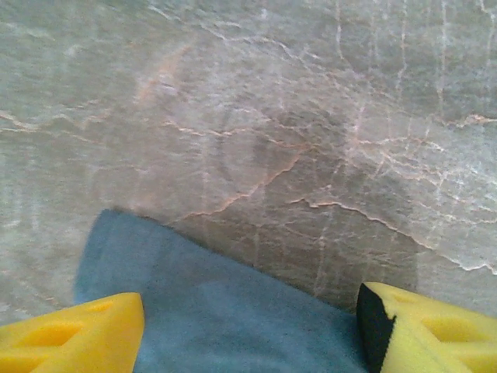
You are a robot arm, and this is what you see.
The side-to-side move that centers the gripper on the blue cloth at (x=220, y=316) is 9 millimeters to the left.
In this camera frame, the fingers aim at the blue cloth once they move down.
